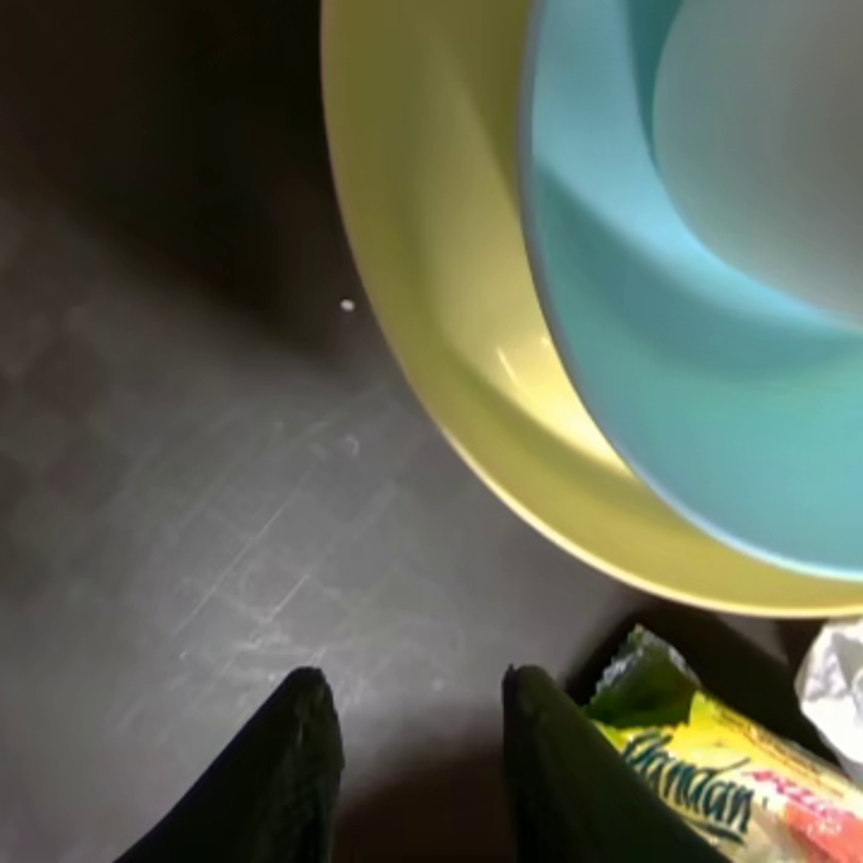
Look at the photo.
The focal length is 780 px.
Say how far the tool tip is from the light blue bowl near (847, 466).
Approx. 8 cm
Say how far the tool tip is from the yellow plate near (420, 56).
Approx. 9 cm
